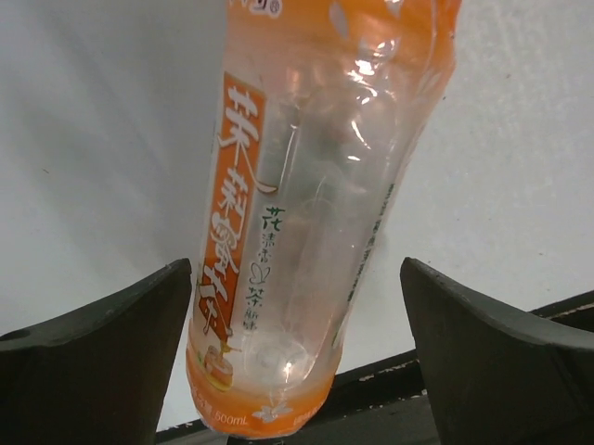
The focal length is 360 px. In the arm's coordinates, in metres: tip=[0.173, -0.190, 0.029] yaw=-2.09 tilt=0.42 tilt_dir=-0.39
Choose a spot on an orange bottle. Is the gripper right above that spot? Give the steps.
Orange bottle: pixel (306, 139)
Where the gripper would land: (295, 268)
Gap right in the image ~ 0.006 m
Gap up in the image ~ 0.064 m
Image right, in the arm's axes = (cos(yaw), sin(yaw)) = (cos(-2.09), sin(-2.09)) = (-0.496, -0.868)
Image up, in the arm's axes = (-sin(yaw), cos(yaw)) = (0.868, -0.496)
Move = gap right * image right + gap up * image up = 0.006 * (-0.496, -0.868) + 0.064 * (0.868, -0.496) = (0.053, -0.037) m
Target = tip + move = (0.173, -0.190) + (0.053, -0.037) = (0.226, -0.227) m
Distance to move = sqrt(0.053**2 + (-0.037)**2) = 0.065 m
Lined up (within 0.02 m)? 0.065 >= 0.02, so no
